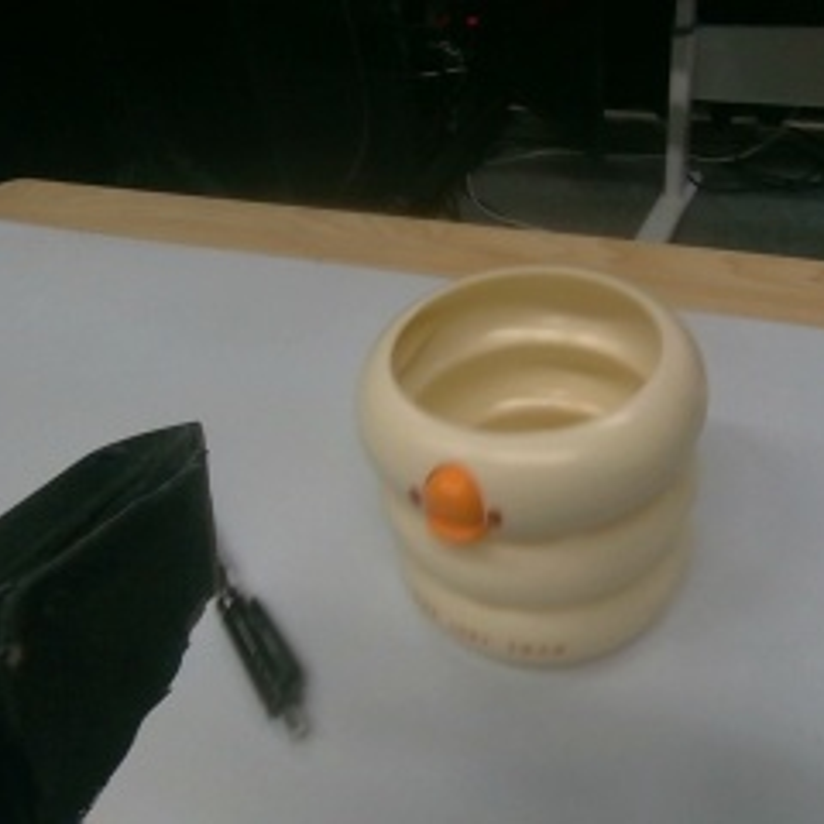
- longest side of the cream ribbed holder: 0.125 m
- the cream ribbed holder est. width: 0.088 m
